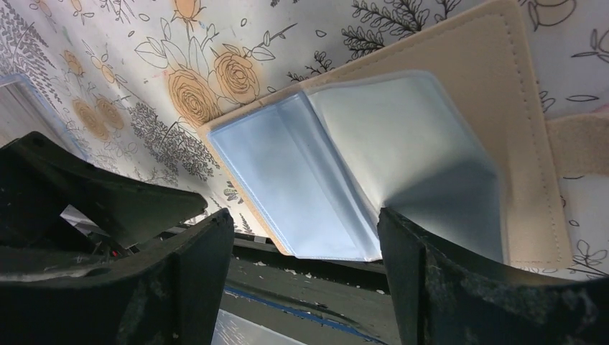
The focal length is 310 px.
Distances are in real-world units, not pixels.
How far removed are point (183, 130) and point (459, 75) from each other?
0.164m

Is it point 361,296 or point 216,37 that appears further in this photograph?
point 361,296

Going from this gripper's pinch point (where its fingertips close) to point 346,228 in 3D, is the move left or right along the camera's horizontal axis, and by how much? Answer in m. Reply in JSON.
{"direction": "right", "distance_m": 0.021}

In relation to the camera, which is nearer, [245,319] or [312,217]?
[312,217]

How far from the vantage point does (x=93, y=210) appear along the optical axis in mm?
211

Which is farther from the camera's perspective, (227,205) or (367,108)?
(227,205)

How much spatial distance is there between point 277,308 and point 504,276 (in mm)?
259

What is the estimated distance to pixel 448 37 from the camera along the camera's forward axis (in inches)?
3.68

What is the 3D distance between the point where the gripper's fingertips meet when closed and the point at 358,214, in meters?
0.026

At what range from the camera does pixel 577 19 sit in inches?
3.08

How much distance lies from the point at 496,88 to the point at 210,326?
0.128 m

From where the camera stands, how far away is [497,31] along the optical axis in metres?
0.087

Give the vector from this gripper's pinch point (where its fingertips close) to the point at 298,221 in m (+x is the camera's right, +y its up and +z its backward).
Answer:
(-0.004, -0.008, -0.032)

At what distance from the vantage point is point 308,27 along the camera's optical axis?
116mm

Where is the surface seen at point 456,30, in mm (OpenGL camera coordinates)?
(44, 43, -92)

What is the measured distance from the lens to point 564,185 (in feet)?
0.340

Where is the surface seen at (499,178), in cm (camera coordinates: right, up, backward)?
(6.9, -0.1, -11.2)

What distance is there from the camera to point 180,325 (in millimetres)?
88

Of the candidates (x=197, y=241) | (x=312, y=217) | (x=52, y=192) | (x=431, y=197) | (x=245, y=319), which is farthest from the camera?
(x=245, y=319)

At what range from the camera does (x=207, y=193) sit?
234 mm

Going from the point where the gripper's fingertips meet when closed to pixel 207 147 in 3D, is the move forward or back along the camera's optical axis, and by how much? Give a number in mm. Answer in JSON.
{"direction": "forward", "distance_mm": 46}

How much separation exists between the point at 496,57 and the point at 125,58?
0.193 meters

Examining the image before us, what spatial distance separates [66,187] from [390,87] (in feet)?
0.691

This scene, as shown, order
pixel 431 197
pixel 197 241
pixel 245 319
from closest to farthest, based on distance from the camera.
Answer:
pixel 197 241 → pixel 431 197 → pixel 245 319

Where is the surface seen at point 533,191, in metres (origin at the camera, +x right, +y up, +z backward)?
(0.081, -0.006, -0.110)

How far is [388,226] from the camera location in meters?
0.135

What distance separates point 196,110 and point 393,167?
11.8 cm
